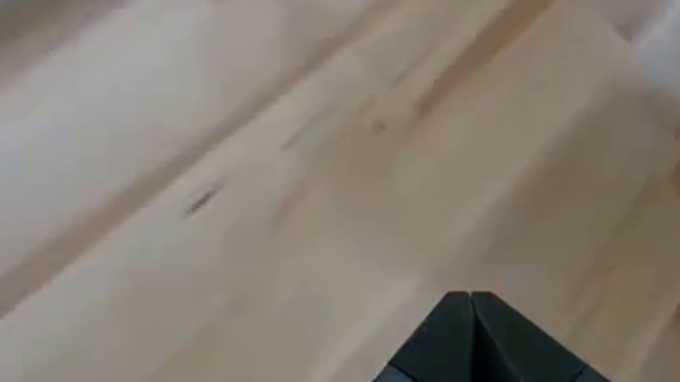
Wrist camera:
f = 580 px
the spot at (277, 185) distance from lens ... 8 in
the spot at (466, 214) to the spot at (11, 238) straight line ... 6 in
more remote of the spot at (535, 173) and the spot at (11, 238) ... The spot at (535, 173)
estimated depth of the spot at (190, 103) ... 9 in
estimated depth of the spot at (466, 214) ... 9 in
estimated depth of the spot at (18, 260) ... 8 in
